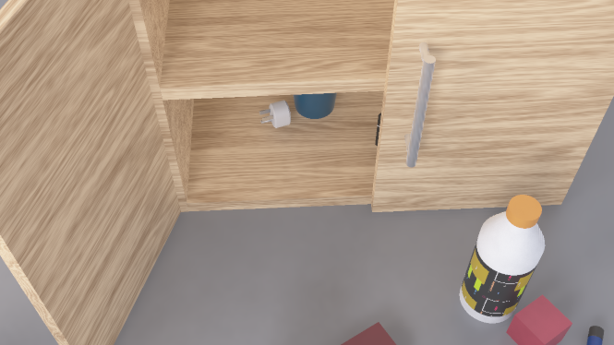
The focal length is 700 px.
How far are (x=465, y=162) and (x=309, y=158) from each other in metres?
0.20

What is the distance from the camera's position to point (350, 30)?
0.76 metres

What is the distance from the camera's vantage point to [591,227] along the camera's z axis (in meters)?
0.86

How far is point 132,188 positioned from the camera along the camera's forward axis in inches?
28.17

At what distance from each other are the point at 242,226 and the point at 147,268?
0.13m

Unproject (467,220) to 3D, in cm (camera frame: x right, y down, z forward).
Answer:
(19.6, 5.8, 86.5)

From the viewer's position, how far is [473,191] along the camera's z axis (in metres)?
0.84

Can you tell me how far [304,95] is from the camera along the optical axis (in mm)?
910

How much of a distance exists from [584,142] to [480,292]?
20.6 cm

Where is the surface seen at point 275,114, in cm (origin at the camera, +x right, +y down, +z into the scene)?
(-4.1, -7.5, 91.2)

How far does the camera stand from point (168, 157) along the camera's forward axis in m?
0.79

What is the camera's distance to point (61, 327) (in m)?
0.63

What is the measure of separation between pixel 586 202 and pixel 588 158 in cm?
7.4

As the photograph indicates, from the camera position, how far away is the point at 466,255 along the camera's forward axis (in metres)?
0.83

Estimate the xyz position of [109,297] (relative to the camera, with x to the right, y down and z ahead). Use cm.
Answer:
(-20.5, 13.0, 72.0)

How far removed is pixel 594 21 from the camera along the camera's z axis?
0.65m
